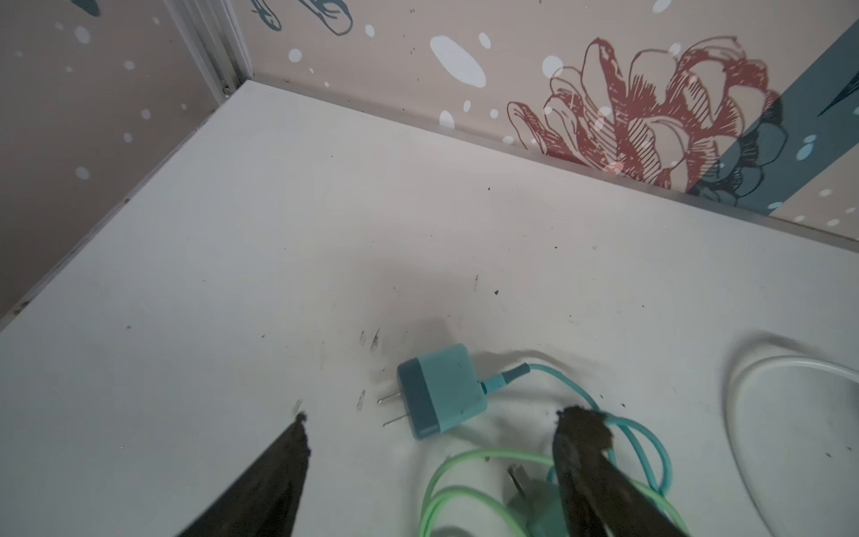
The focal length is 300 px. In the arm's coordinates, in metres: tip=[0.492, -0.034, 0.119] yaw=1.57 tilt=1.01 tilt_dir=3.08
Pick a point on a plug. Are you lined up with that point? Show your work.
Plug: pixel (443, 392)
Spot straight below the gripper: (408, 446)
Gap right in the image ≈ 0.019 m
Gap up in the image ≈ 0.025 m
Image right, in the arm's axes = (cos(yaw), sin(yaw)) = (cos(1.57), sin(1.57)) = (0.001, 1.000)
Image up, in the arm's axes = (-sin(yaw), cos(yaw)) = (-1.000, 0.001)
Move = gap right × image right + gap up × image up = 0.019 × (0.001, 1.000) + 0.025 × (-1.000, 0.001) = (-0.025, 0.019) m
Goal = tip + move = (0.492, -0.034) + (-0.025, 0.019) = (0.467, -0.015) m
Length of the move = √((-0.025)² + 0.019²) = 0.031 m
Lined up (within 0.02 m)? 0.031 ≥ 0.02, so no
